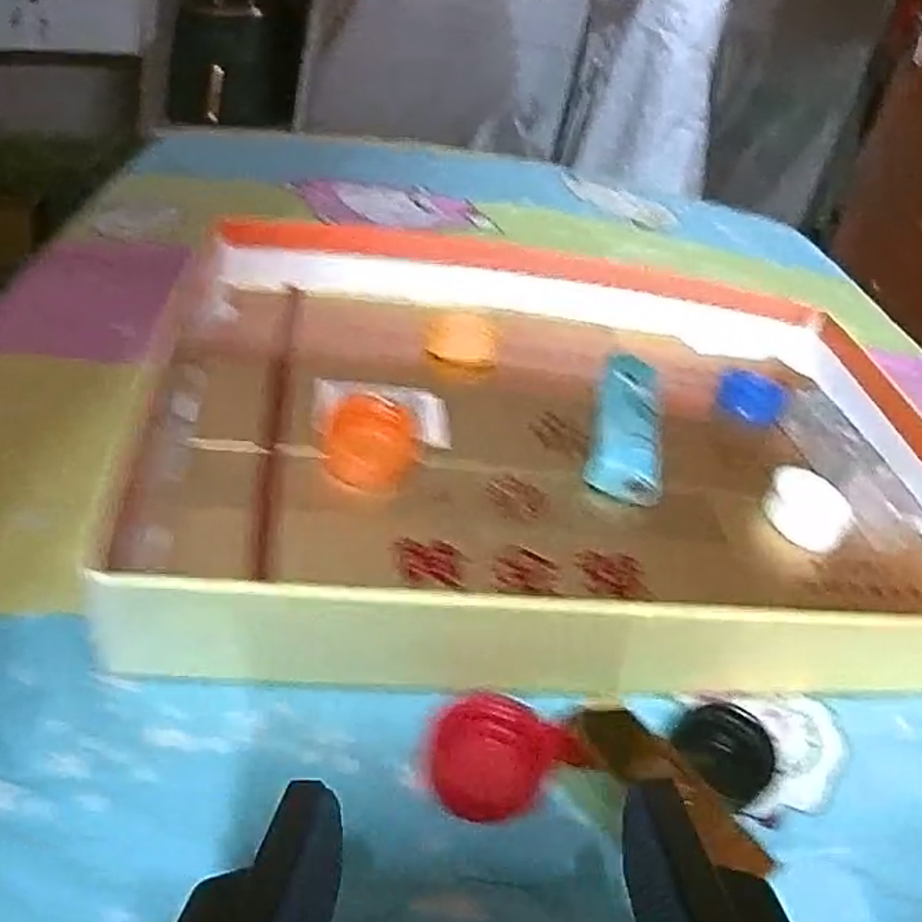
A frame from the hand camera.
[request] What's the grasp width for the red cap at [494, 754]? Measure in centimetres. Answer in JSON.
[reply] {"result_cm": 2.8}
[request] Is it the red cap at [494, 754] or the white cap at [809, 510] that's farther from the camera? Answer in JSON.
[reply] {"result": "white cap"}
